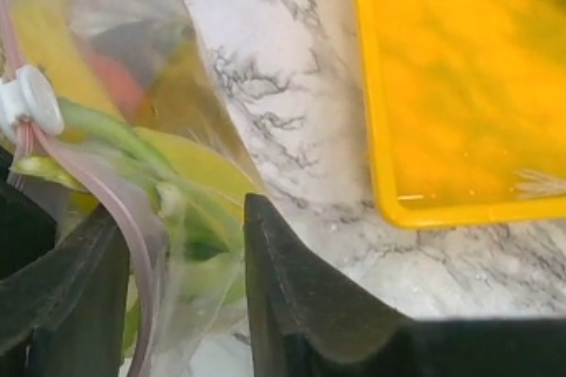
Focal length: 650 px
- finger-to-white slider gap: 4.5 cm
